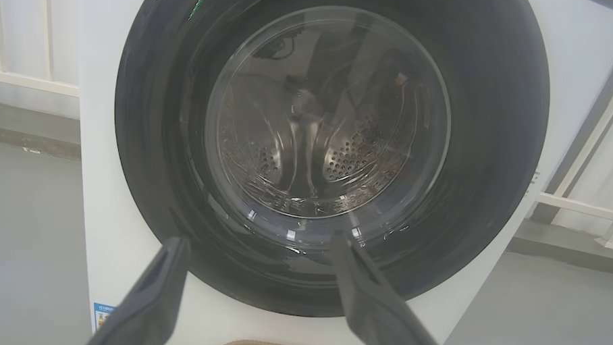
Question: camera to pixel 434,258 distance pls
Use cm.
Answer: 45.3 cm

Question: camera to pixel 406,12 distance pls
Use cm.
Answer: 36.6 cm

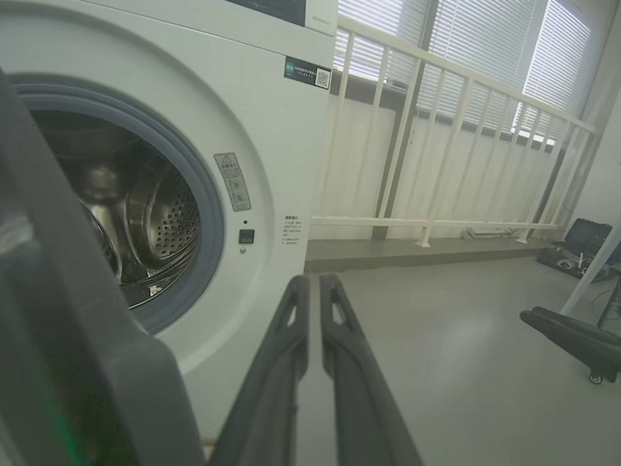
Question: camera to pixel 431,144 distance pls
Use cm.
Answer: 166.1 cm

Question: camera to pixel 217,327 distance pls
Use cm.
Answer: 50.3 cm

